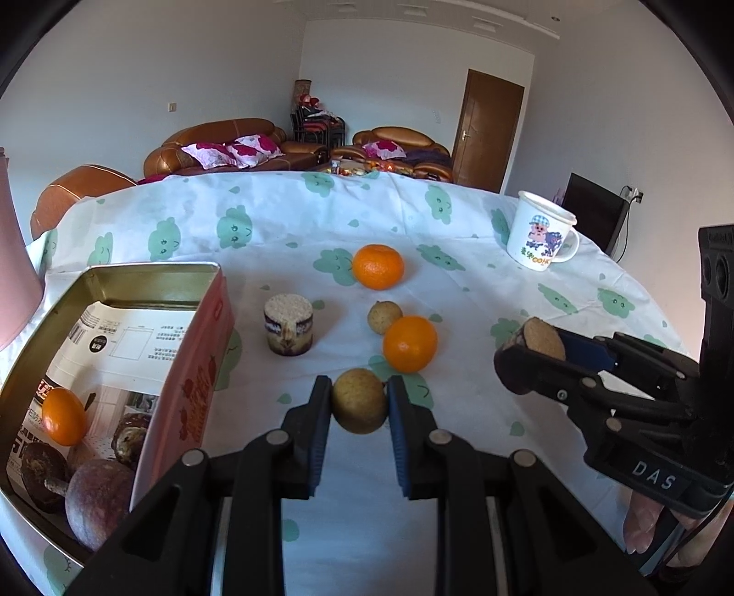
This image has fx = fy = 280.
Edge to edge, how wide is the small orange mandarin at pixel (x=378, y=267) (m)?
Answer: 0.046 metres.
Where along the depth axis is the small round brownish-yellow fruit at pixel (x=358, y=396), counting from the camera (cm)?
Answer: 10.2 centimetres.
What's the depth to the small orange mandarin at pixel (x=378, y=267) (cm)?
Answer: 23.8 centimetres.
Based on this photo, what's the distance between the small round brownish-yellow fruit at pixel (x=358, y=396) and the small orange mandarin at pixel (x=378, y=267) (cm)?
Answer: 15.4 centimetres.
